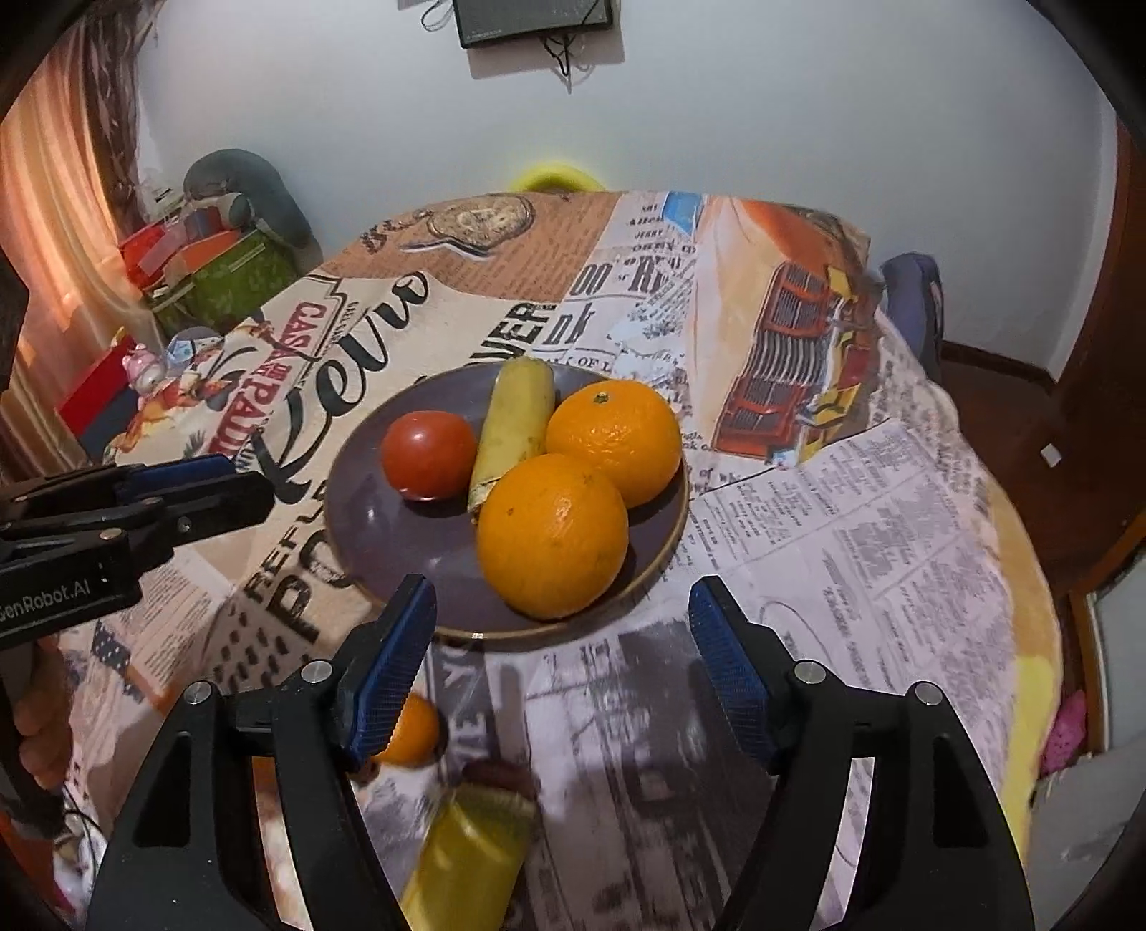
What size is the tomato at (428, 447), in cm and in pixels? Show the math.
True span: about 4.4 cm
Opposite edges: (428, 410), (428, 500)
Apparent span = 500 - 410 = 90 px
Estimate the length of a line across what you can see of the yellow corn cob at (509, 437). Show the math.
True span: about 3.4 cm
Opposite edges: (481, 431), (543, 446)
Apparent span = sqrt((543 - 481)^2 + (446 - 431)^2) = 64 px
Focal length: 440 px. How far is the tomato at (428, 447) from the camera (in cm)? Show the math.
Depth = focal length * true span / apparent span = 440 * 4.4 / 90 = 21.5 cm
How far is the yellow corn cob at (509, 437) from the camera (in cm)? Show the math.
Depth = focal length * true span / apparent span = 440 * 3.4 / 64 = 23.4 cm
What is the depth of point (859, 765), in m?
0.120
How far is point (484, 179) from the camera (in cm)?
107.6
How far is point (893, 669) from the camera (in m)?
0.144
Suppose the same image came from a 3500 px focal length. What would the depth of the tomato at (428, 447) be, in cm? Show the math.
Depth = focal length * true span / apparent span = 3500 * 4.4 / 90 = 171.1 cm
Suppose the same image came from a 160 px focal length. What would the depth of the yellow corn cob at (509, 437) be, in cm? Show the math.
Depth = focal length * true span / apparent span = 160 * 3.4 / 64 = 8.5 cm
